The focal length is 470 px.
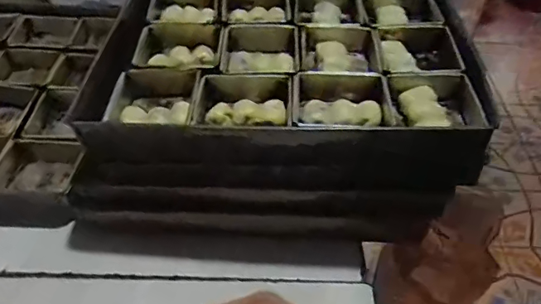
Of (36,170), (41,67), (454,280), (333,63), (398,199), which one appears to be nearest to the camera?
(398,199)

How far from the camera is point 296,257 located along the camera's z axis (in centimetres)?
64.8

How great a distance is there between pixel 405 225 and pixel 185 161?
284 mm

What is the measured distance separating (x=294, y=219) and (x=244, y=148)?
136mm

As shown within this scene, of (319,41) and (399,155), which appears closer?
(399,155)

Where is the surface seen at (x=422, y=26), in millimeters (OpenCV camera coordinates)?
(205, -169, 629)

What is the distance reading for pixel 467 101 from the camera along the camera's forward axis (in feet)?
1.860

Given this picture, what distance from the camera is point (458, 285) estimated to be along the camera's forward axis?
44.26 inches

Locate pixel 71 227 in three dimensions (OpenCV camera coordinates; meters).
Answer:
(-0.266, 0.100, 0.636)

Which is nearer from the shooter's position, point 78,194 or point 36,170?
point 78,194

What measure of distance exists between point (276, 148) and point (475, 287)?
2.724 feet

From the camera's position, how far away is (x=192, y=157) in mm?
524

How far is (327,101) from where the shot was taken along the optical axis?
22.55 inches

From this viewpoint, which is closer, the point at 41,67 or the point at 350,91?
the point at 350,91

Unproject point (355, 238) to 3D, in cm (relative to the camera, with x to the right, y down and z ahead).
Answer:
(10.9, 11.1, 61.6)

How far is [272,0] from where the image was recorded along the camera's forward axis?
0.732m

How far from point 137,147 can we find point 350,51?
1.063 ft

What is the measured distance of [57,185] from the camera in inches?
26.65

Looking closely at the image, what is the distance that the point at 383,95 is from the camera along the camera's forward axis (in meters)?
0.557

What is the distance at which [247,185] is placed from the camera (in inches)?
21.83

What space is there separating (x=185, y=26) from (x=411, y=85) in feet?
1.032

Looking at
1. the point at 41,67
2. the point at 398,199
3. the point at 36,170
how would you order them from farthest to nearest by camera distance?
1. the point at 41,67
2. the point at 36,170
3. the point at 398,199

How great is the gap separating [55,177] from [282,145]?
38.7cm
